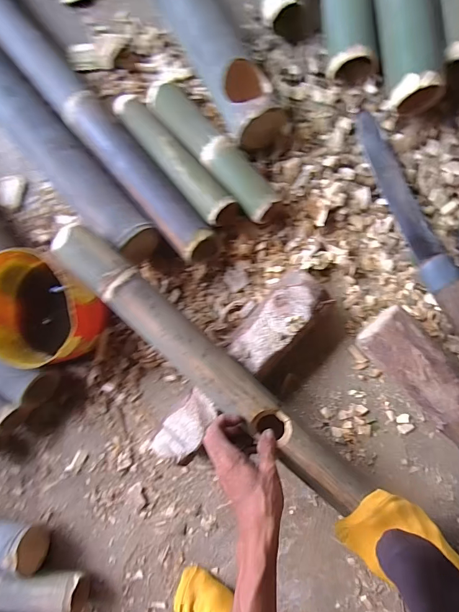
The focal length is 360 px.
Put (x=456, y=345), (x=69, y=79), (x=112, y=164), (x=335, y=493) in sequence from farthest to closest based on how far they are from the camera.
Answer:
(x=69, y=79), (x=112, y=164), (x=456, y=345), (x=335, y=493)

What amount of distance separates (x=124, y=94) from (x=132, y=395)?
0.426 m

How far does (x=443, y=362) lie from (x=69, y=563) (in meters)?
0.632

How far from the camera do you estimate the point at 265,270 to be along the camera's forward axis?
51.1 centimetres

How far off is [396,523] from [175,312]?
353 mm

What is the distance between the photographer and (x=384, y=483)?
1.501 ft

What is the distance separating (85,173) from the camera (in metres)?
0.510

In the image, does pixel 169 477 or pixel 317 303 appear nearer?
pixel 317 303

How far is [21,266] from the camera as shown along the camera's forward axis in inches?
21.08

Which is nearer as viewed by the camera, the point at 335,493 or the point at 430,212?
the point at 335,493

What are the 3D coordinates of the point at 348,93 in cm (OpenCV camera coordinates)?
(15.6, -26.9, 48.8)

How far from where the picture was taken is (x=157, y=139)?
0.507 meters

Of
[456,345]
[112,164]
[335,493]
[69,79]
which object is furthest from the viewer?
[69,79]

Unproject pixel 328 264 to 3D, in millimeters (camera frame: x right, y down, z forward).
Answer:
(135, -53, 489)

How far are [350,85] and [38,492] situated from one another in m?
0.749

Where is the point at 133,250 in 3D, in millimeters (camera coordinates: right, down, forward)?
(-123, -68, 493)

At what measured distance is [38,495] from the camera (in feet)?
1.898

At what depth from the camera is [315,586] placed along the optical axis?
0.469 metres

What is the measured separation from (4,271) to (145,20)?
1.344 feet

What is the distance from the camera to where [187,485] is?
1.716 feet

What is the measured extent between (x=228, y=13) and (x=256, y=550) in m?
0.639

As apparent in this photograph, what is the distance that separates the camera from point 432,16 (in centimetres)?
42.9

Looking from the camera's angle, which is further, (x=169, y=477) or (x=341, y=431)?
(x=169, y=477)
